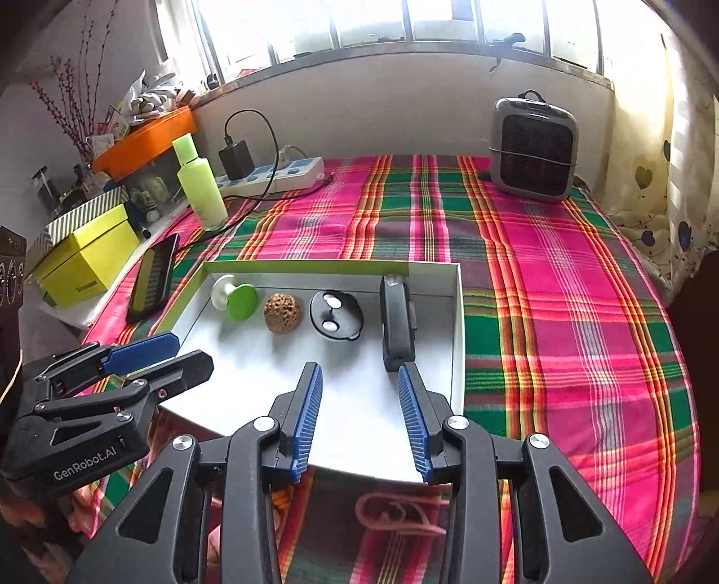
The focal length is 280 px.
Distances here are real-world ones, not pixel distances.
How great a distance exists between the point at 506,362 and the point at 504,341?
1.9 centimetres

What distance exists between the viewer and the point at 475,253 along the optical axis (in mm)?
244

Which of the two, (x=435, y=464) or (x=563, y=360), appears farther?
(x=563, y=360)

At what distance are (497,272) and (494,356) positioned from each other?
0.278ft

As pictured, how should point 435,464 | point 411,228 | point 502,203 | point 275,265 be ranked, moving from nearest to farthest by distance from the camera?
1. point 435,464
2. point 275,265
3. point 411,228
4. point 502,203

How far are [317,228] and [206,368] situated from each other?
0.214 m

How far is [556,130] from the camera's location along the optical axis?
0.211m

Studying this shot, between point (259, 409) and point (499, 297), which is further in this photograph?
point (499, 297)

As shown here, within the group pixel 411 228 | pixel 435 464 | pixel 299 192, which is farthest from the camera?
pixel 299 192

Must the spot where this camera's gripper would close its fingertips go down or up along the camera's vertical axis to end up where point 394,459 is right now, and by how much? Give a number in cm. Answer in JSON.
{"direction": "down", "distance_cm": 5.6}

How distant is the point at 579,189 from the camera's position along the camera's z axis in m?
0.312

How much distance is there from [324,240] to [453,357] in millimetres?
187

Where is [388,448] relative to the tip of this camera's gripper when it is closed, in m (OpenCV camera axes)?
(0.017, 0.051, 0.018)

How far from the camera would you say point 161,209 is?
0.484 meters

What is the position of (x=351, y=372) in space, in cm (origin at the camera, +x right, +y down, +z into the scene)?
(-0.4, 4.9, 18.5)

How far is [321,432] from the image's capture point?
16.0cm

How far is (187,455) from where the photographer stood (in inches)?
2.33

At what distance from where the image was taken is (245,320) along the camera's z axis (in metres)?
0.232

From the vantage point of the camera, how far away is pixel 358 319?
0.662 feet

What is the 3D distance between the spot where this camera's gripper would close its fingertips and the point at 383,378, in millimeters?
54

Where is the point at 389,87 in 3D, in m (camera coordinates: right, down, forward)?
(0.061, -0.404, 0.405)

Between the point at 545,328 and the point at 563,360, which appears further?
the point at 545,328

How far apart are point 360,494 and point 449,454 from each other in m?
0.093

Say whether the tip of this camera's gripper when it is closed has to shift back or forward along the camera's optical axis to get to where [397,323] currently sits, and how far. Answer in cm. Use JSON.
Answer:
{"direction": "forward", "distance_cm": 4.4}

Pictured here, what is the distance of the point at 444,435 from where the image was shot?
3.00 inches

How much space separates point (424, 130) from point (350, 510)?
577 millimetres

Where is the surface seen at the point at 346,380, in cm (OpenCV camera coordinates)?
(-0.7, 5.3, 18.2)
